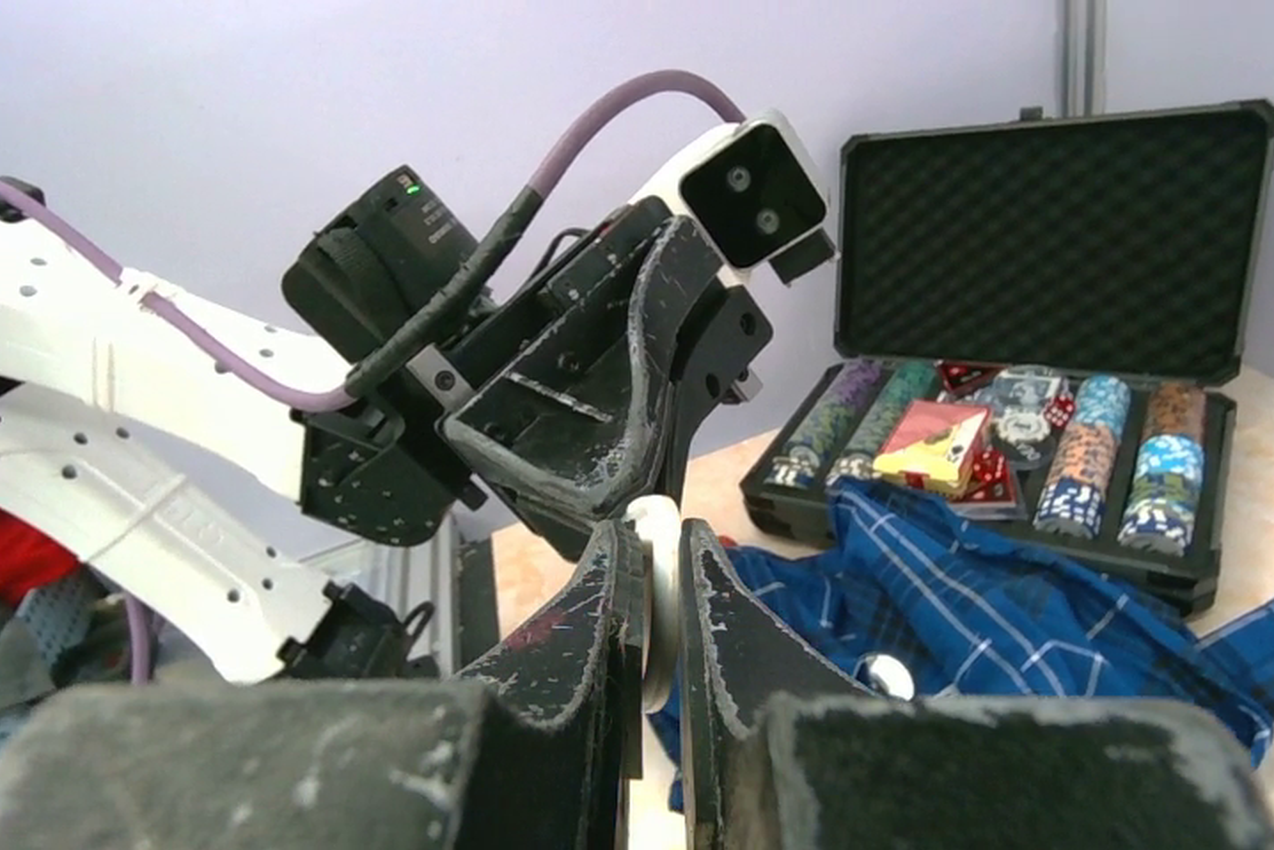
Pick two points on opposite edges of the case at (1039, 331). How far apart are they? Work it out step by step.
True span ≈ 33.0 cm
Edges: (837, 304), (1239, 359)
Span in pixels = sqrt((1239 - 837)^2 + (359 - 304)^2) = 406 px
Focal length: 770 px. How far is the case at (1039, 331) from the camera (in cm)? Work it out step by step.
Depth = focal length * true span / span in pixels = 770 * 33.0 / 406 = 62.6 cm
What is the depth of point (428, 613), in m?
0.598
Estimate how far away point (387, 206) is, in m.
0.289
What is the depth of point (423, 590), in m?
0.700
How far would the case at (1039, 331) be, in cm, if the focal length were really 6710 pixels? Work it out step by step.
Depth = focal length * true span / span in pixels = 6710 * 33.0 / 406 = 545.4 cm
